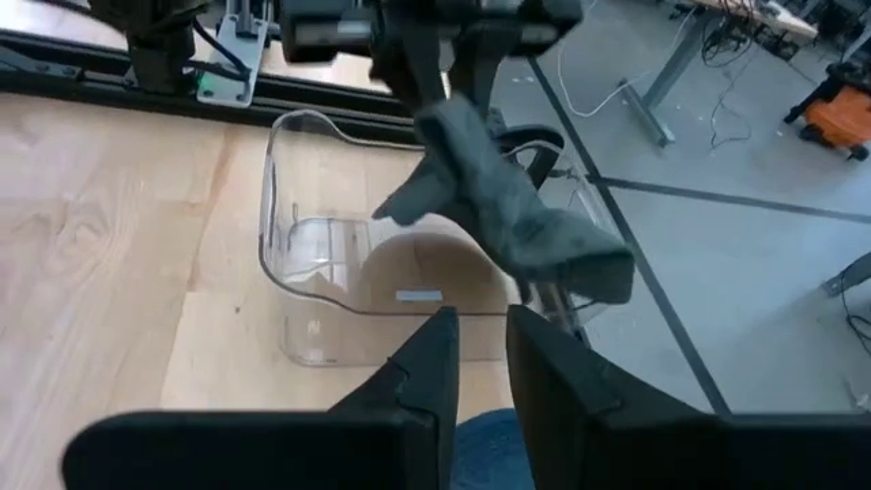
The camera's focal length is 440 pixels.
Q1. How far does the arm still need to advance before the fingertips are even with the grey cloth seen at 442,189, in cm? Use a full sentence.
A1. Depth-wise, along the approach, the grey cloth seen at 442,189 lies in front of the fingers by 16.3 cm.

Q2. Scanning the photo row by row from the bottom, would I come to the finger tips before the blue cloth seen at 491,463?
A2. No.

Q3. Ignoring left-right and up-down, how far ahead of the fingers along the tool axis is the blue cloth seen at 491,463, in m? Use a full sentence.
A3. To be level with the blue cloth seen at 491,463, the gripper must still advance 0.114 m.

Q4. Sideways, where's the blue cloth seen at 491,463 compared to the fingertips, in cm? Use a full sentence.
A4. The side offset from the fingertips to the blue cloth seen at 491,463 works out to 2.4 cm right.

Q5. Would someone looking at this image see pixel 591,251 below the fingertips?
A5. No.

